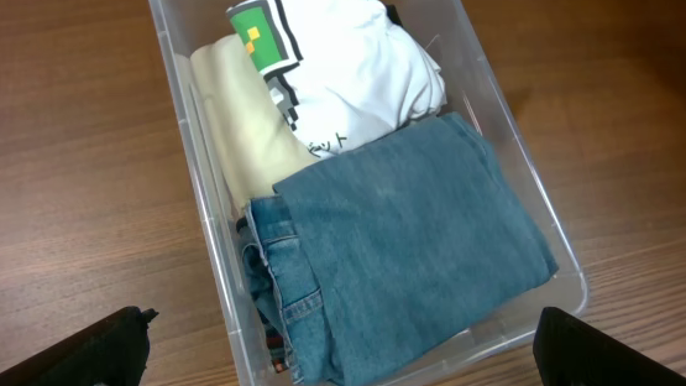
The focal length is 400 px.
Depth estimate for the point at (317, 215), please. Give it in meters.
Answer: Approx. 0.317 m.
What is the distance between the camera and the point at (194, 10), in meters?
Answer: Approx. 0.384 m.
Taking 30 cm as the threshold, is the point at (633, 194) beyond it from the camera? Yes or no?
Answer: Yes.
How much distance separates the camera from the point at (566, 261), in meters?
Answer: Approx. 0.330 m.
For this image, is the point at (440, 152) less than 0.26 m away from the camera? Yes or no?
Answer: No.
